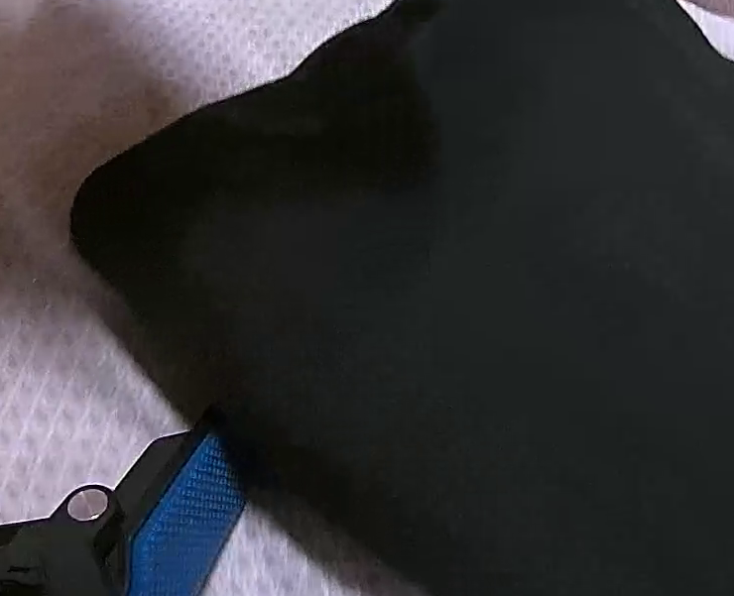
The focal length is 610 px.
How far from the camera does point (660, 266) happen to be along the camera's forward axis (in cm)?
12.5

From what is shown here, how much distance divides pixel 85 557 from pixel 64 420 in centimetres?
4.0

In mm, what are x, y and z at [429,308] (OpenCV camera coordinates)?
(11, 2, 110)

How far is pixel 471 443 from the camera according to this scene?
3.95 inches

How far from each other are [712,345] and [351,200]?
0.082 metres

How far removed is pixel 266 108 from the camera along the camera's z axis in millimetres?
122

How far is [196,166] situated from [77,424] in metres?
0.054

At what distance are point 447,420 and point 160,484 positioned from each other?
0.048 meters

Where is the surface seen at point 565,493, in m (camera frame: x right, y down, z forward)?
(0.033, 0.035, 0.098)

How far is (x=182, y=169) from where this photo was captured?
0.365ft

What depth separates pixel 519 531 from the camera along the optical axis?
0.312ft

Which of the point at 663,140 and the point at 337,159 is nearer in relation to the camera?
the point at 337,159

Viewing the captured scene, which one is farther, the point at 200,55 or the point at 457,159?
the point at 200,55

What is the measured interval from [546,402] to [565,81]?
89mm

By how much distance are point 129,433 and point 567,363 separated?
0.272 feet

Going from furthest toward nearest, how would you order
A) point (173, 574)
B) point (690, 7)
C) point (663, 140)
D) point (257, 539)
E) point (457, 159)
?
1. point (690, 7)
2. point (663, 140)
3. point (457, 159)
4. point (257, 539)
5. point (173, 574)

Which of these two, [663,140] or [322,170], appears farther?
[663,140]

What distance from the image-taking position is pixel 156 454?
0.302 ft

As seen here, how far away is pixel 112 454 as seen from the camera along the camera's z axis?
0.102m

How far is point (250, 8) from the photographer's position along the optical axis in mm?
176

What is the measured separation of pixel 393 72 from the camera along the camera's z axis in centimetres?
13.1

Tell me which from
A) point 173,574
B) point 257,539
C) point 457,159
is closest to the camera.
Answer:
point 173,574

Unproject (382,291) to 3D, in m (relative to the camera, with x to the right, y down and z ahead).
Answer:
(0.003, -0.001, 0.109)
